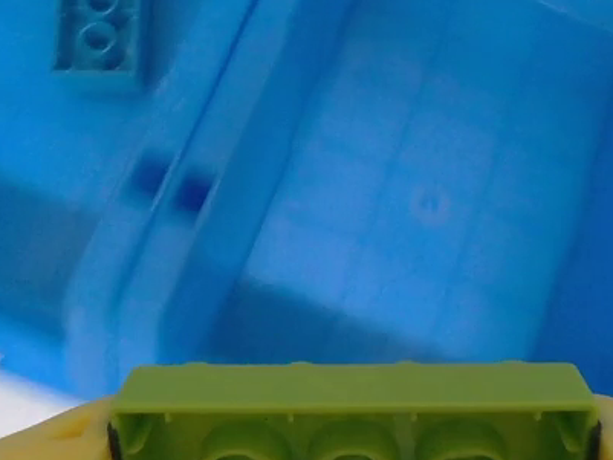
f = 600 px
larger camera distance the spot at pixel [552, 226] or the spot at pixel [196, 42]: the spot at pixel [552, 226]
nearest pick (the spot at pixel [470, 77], the spot at pixel [3, 346]): the spot at pixel [3, 346]
the spot at pixel [320, 303] distance to camera: 247 mm
the spot at pixel [433, 346] z distance from camera: 245 mm
lens-to-spot at pixel [482, 49] distance: 262 mm
